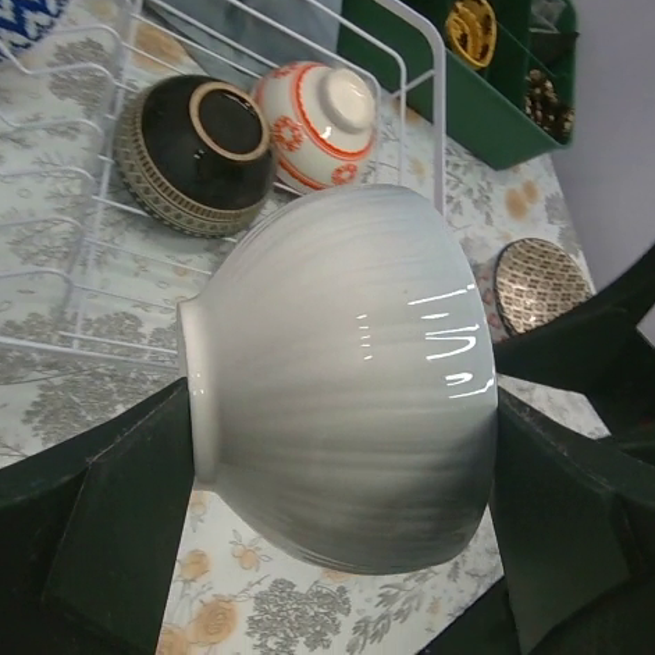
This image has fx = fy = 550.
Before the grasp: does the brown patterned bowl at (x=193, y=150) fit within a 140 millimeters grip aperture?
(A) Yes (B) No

A

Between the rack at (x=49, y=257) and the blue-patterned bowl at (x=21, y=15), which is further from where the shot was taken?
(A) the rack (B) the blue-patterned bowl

A

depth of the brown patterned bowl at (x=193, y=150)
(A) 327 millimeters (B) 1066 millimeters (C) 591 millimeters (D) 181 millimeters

A

